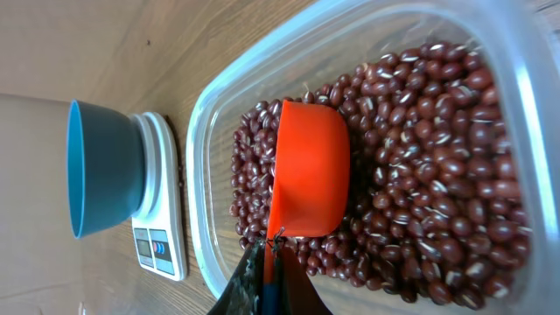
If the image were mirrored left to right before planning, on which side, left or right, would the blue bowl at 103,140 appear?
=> right
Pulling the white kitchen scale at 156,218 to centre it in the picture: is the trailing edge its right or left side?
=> left
